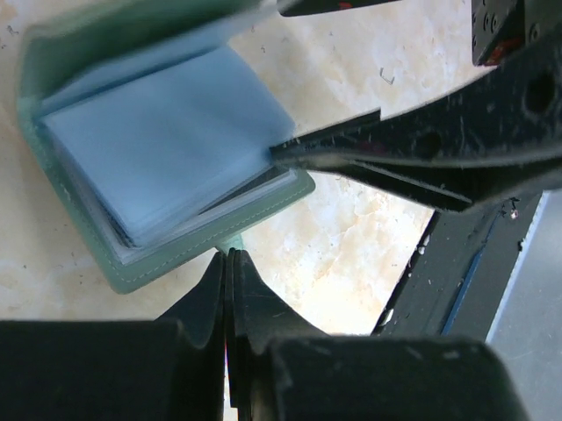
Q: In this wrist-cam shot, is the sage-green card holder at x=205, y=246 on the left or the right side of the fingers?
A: Left.
